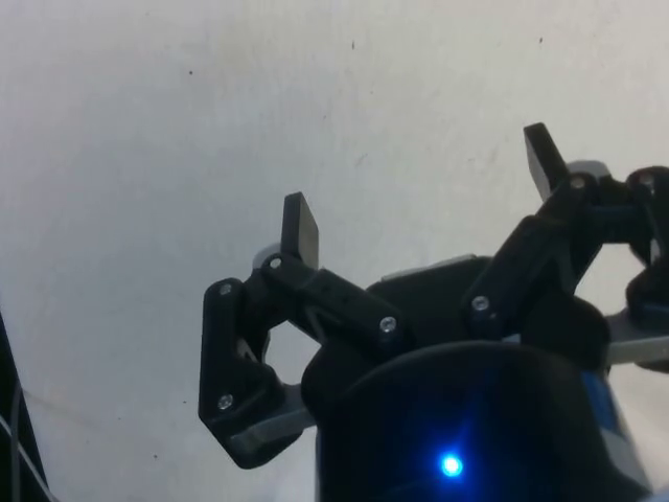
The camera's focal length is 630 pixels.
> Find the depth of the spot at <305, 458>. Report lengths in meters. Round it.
It's roughly 0.66 m from the lens.
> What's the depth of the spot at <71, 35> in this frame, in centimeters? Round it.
That's 43 cm.
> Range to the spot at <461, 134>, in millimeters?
Estimated at 466 mm.
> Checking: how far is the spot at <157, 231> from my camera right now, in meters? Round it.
0.52 m.
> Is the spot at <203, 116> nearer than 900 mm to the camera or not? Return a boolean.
true
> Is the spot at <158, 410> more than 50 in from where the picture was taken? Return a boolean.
false
